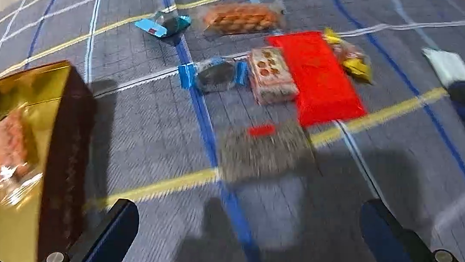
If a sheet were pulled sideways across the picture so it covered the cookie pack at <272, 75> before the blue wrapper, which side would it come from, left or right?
right
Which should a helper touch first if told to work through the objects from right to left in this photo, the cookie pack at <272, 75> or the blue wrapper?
the cookie pack
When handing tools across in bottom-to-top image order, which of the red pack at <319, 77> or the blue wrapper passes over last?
the blue wrapper
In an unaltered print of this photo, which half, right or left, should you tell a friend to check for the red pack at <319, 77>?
right
